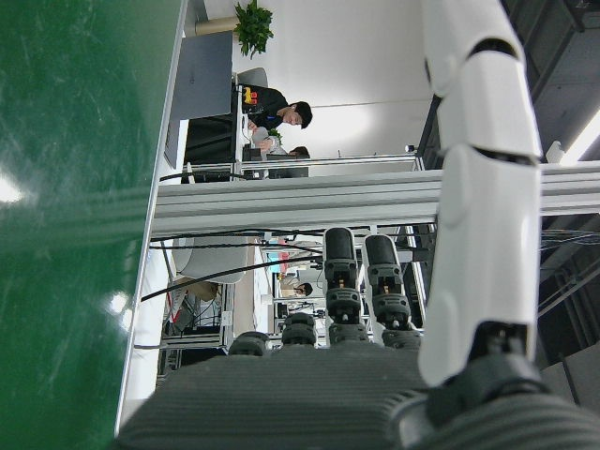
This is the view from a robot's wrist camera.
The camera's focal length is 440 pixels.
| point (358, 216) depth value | 544 mm |
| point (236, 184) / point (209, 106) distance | 717 mm |
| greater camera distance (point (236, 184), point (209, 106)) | point (209, 106) |
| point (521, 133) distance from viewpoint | 94 mm |
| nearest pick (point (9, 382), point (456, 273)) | point (456, 273) |
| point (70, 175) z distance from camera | 246 mm |
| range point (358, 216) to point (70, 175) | 360 mm |
